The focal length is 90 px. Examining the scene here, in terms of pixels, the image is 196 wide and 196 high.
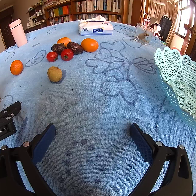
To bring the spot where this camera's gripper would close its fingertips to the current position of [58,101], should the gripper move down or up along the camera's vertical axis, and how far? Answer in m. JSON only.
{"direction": "up", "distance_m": 0.032}

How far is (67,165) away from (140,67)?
21.6 centimetres

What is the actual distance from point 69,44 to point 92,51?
0.058m

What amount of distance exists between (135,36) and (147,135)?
34.7cm

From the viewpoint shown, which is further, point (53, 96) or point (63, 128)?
point (53, 96)

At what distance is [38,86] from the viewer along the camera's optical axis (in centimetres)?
14.3

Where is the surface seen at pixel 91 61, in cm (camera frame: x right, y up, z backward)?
(-1.4, 7.7, -18.3)

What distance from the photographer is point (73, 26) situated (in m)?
0.338

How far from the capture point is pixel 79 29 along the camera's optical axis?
26.0cm

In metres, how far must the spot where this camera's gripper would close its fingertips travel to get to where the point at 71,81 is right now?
0.077

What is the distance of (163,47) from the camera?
27.6 cm

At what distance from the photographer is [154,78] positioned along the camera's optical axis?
0.165 m

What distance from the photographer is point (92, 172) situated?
0.075m

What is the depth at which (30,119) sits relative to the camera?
0.350 feet

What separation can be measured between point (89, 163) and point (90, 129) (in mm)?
41

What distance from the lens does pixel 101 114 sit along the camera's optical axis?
118mm

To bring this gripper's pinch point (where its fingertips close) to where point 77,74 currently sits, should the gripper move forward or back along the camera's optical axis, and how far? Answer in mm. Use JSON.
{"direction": "forward", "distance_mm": 32}

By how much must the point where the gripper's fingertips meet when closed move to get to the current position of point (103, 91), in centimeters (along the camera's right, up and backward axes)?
(1.5, 4.7, -1.1)

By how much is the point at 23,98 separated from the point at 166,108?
0.250 meters

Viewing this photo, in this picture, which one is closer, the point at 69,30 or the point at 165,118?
the point at 165,118

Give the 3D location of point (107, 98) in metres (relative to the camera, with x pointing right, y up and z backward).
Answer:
(0.013, -0.001, -0.132)

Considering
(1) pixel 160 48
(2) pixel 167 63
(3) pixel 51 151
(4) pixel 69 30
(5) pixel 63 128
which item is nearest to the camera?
(3) pixel 51 151

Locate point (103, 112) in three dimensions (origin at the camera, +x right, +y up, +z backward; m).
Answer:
(0.007, -0.019, -0.119)

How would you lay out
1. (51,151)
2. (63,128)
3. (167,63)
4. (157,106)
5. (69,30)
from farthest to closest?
(69,30) > (167,63) > (157,106) > (63,128) > (51,151)

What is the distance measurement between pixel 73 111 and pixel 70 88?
0.043 m

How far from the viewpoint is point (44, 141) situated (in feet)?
0.238

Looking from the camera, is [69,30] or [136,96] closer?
[136,96]
